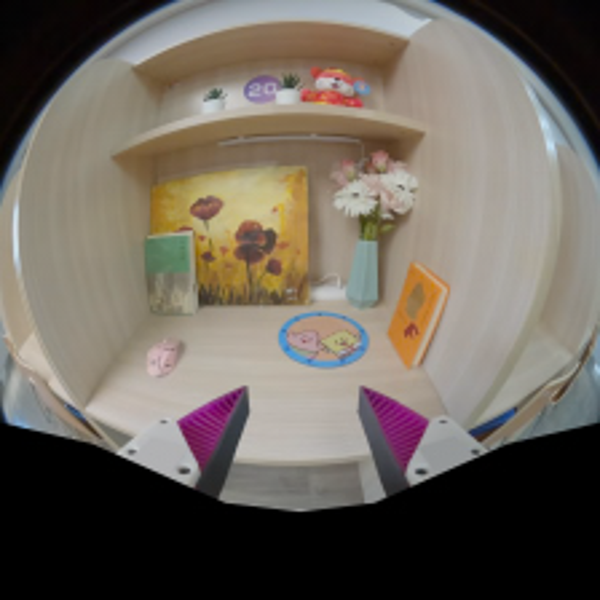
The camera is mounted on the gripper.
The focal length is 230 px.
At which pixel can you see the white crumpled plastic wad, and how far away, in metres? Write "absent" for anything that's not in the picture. absent
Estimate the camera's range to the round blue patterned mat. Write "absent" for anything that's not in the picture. around 0.549 m
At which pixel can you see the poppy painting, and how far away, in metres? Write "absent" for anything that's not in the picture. (x=231, y=229), 0.618 m
